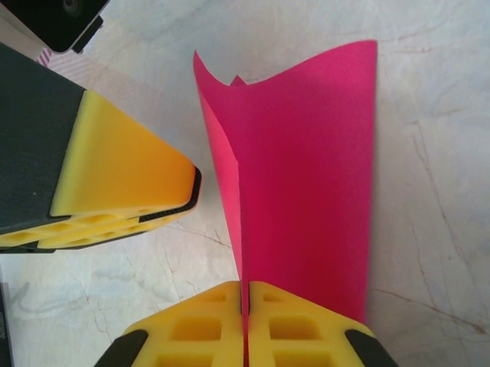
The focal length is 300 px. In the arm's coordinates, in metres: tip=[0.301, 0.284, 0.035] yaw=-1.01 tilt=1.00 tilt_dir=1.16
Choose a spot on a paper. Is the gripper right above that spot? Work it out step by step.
Paper: pixel (292, 134)
Where the gripper would land: (290, 294)
Error right in the image: about 0.008 m
Error up in the image: about 0.060 m
Image right, in the arm's axes = (cos(yaw), sin(yaw)) = (cos(-1.01), sin(-1.01)) = (0.532, -0.847)
Image up, in the arm's axes = (-sin(yaw), cos(yaw)) = (0.847, 0.532)
Move = error right * image right + error up * image up = 0.008 * (0.532, -0.847) + 0.060 * (0.847, 0.532) = (0.055, 0.025) m
New position = tip + move = (0.301, 0.284) + (0.055, 0.025) = (0.356, 0.309) m
Length of the move = sqrt(0.055^2 + 0.025^2) = 0.060 m
Lined up (within 0.02 m)? 0.060 >= 0.02, so no
